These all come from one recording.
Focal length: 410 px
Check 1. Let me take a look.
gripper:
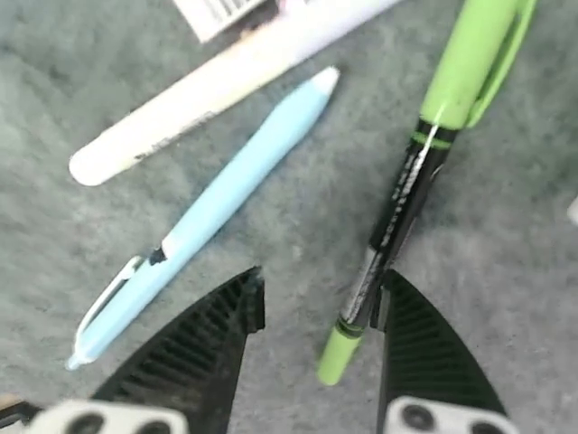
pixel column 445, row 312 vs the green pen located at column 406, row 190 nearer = green pen located at column 406, row 190
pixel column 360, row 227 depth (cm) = 13.3
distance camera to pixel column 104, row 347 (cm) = 15.2
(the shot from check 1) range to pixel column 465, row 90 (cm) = 10.3
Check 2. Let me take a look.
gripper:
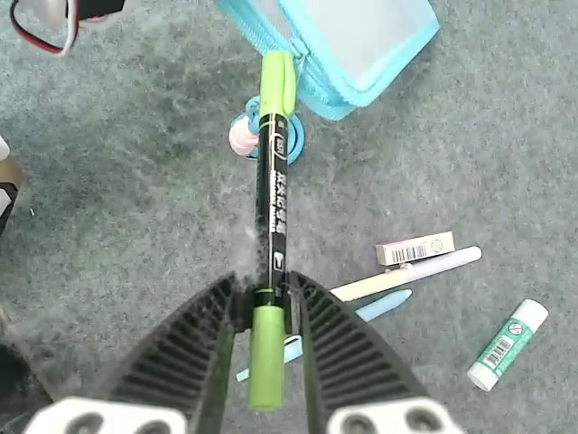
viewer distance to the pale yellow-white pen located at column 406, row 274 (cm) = 31.6
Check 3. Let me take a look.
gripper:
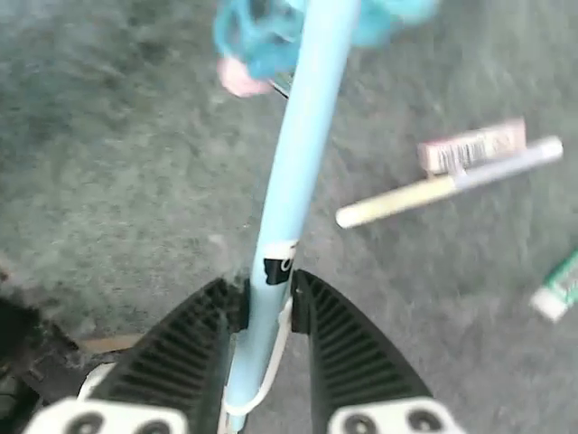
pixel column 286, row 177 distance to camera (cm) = 10.6
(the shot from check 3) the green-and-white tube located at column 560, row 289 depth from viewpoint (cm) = 26.4
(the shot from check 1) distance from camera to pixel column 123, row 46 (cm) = 11.1
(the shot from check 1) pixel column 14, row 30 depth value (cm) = 11.0
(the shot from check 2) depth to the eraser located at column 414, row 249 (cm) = 31.2
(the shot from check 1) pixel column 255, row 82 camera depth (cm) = 10.9
